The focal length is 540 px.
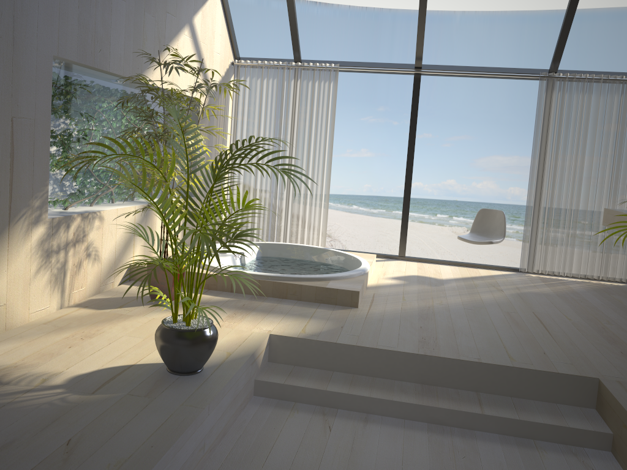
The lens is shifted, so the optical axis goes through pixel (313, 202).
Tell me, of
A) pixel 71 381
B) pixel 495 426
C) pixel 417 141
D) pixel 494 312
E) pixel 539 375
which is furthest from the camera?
pixel 417 141

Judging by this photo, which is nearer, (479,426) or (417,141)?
(479,426)

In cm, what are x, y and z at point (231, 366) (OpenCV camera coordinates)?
(-41, 82, 271)

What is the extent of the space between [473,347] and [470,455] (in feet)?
2.71

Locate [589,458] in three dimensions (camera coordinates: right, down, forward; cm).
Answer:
(132, 122, 259)

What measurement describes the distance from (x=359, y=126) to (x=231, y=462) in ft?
46.7

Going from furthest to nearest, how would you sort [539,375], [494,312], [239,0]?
[239,0] > [494,312] > [539,375]

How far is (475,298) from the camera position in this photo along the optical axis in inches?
178

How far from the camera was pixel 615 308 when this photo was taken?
4.52 m

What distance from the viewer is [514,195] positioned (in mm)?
15372

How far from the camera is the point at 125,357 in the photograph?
2.73 m

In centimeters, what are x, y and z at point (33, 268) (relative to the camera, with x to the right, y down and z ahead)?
(-164, 39, 318)

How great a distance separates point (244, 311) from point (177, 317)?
1.02 metres

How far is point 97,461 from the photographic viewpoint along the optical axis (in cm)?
182

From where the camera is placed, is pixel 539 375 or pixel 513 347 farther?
pixel 513 347

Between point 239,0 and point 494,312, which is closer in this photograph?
point 494,312

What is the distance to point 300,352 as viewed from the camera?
3211 mm

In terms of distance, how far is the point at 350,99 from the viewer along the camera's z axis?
52.5ft

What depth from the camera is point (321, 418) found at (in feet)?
9.15

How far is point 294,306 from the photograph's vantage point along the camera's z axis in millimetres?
3878

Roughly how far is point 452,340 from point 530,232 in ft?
9.09

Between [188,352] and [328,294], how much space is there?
64.8 inches

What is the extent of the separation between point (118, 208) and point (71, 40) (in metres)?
1.25
